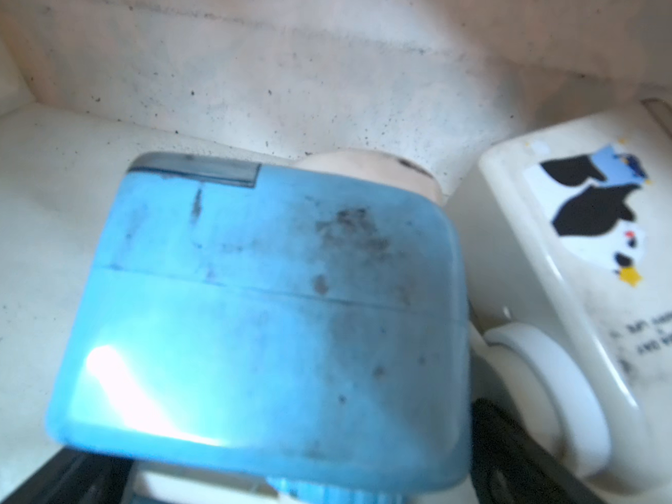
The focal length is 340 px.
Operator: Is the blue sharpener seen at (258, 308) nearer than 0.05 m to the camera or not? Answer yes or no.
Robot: no
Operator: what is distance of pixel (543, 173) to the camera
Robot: 0.109 m
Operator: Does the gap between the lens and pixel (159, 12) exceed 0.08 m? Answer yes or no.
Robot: yes
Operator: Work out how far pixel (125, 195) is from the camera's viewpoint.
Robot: 0.074 m
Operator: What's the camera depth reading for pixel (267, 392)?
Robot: 0.067 m
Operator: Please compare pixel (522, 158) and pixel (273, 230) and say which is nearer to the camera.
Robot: pixel (273, 230)
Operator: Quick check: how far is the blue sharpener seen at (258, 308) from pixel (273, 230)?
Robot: 0.016 m
